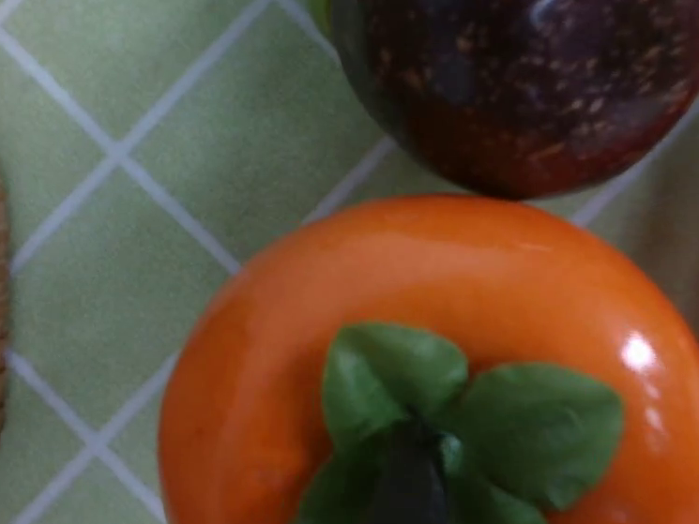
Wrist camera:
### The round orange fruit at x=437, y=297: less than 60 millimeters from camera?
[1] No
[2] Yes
[1] No

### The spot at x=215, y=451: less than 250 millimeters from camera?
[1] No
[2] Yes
[2] Yes

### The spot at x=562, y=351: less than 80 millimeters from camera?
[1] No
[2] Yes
[1] No

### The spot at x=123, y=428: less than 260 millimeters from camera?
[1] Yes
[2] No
[1] Yes

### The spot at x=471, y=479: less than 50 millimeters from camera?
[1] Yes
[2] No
[2] No

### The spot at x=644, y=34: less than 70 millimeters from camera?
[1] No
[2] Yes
[1] No

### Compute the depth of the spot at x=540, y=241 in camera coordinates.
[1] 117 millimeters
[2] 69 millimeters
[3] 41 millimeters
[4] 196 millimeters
[1] 117 millimeters

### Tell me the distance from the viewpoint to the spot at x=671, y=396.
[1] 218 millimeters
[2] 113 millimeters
[2] 113 millimeters

